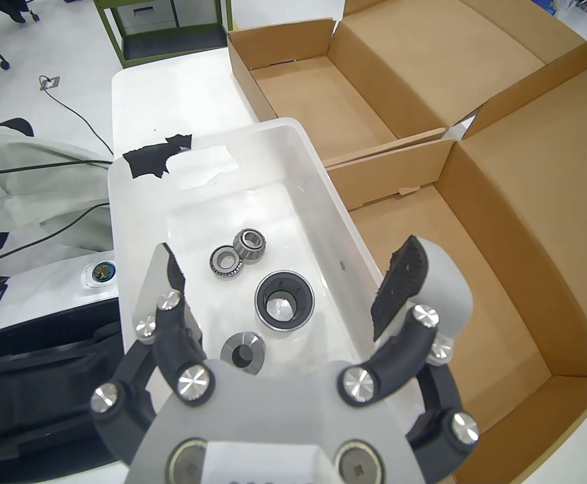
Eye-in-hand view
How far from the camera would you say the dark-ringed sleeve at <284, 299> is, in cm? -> 24.7 centimetres.
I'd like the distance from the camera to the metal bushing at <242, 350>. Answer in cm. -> 19.4 centimetres.
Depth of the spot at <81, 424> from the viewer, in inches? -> 16.1 inches.
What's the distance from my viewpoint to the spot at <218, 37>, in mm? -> 1255 millimetres.
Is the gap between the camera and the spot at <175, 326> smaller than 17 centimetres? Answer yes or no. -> Yes.
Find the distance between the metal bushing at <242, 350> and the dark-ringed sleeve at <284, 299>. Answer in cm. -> 7.1 centimetres.
